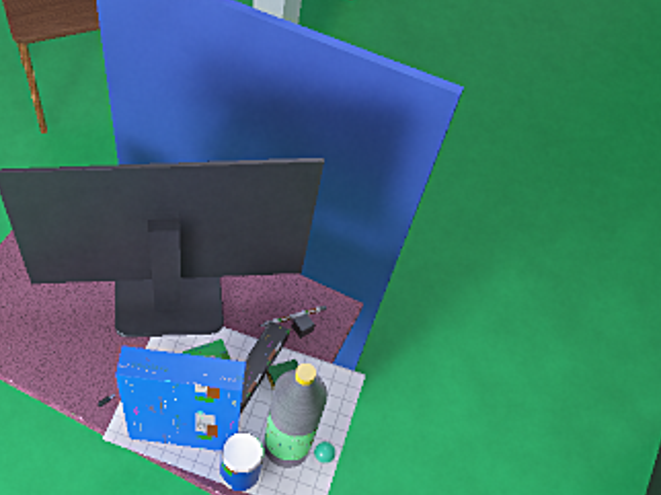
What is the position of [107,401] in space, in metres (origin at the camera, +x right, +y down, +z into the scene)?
(-0.425, 0.291, 1.443)

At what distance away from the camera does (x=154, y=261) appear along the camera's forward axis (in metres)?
1.428

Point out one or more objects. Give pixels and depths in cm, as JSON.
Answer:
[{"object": "monitor", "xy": [163, 233], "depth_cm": 136.2}, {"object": "bottle", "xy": [294, 415], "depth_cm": 124.1}, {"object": "can", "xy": [241, 461], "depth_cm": 131.2}, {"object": "box", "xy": [261, 358], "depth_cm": 151.3}]

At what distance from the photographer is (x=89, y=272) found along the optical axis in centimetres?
147.0

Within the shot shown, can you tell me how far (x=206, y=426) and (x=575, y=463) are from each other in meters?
1.589

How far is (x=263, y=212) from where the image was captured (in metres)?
1.400

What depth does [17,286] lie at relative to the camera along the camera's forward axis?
5.142 ft

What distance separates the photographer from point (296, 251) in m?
1.513

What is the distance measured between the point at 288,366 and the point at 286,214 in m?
0.301

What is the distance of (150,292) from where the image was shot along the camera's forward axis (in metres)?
1.593

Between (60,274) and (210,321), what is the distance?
0.312 m

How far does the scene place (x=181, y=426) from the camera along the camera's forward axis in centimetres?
134.4

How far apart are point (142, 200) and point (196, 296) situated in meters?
0.336

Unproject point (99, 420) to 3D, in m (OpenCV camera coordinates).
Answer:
(-0.438, 0.324, 1.427)

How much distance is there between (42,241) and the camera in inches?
54.00
